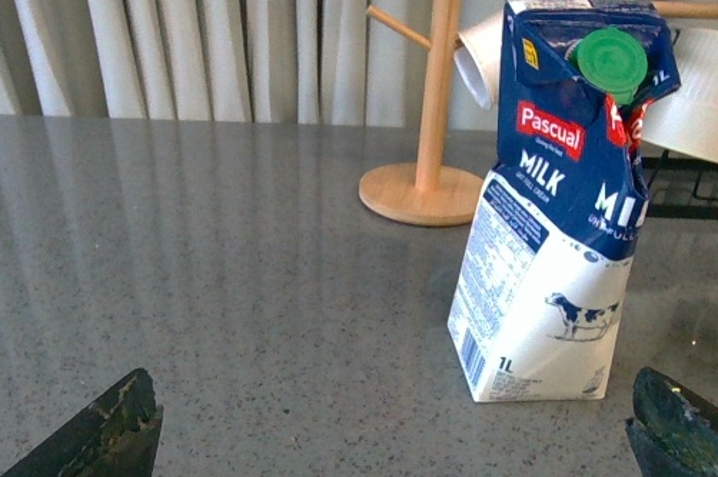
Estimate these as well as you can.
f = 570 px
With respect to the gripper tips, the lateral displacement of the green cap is 0.11 metres to the right.
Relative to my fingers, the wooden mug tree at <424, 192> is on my right.
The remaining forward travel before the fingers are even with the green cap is 0.16 metres.
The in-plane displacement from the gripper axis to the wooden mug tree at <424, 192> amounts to 0.08 metres to the right and 0.14 metres down.
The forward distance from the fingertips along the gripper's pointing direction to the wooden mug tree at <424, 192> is 0.41 metres.
